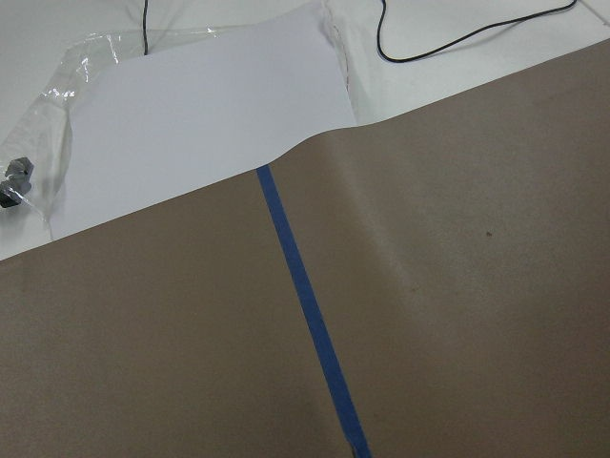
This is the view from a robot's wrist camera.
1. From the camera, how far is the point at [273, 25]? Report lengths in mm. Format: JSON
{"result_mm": 568}
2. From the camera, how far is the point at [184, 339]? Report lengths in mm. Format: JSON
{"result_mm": 281}
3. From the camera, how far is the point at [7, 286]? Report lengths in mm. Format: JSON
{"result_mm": 325}
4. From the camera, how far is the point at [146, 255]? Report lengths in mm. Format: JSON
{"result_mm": 318}
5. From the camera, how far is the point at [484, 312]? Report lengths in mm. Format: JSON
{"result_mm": 256}
